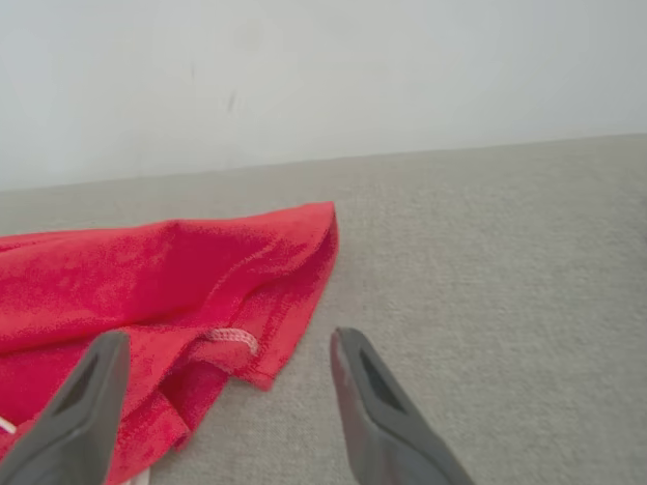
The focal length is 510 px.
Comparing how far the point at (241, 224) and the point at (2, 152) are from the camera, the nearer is the point at (241, 224).
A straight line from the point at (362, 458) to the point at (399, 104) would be 48 cm long.
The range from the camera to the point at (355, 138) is 55 cm.
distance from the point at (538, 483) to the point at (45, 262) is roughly 20 cm
